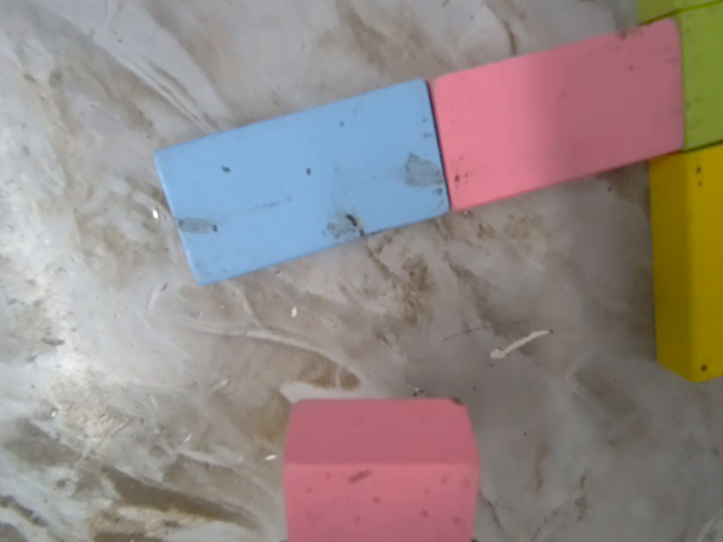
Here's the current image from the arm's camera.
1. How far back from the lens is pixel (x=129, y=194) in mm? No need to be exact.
120 mm
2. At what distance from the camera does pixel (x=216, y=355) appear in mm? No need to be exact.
130 mm
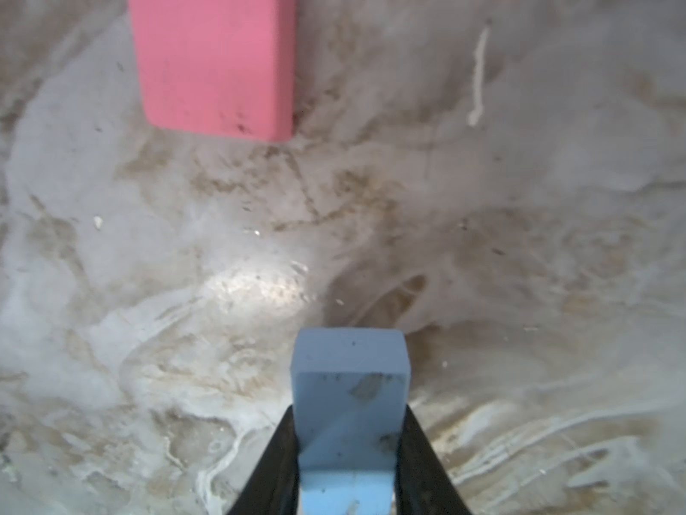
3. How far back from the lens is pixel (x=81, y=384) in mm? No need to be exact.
116 mm
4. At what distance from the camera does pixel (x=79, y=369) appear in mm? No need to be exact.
113 mm
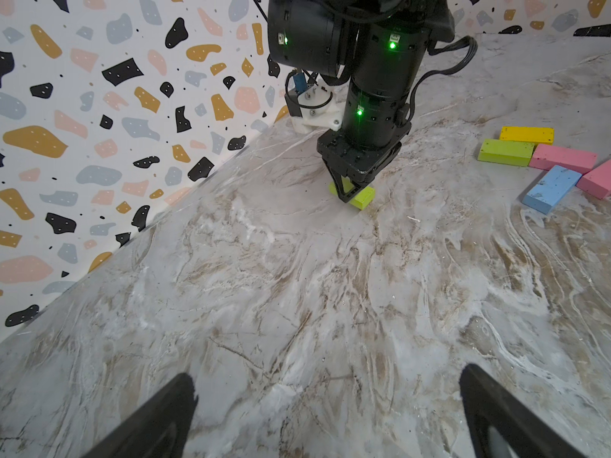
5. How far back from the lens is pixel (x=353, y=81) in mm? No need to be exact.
228 mm
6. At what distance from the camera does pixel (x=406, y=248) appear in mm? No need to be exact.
319 mm
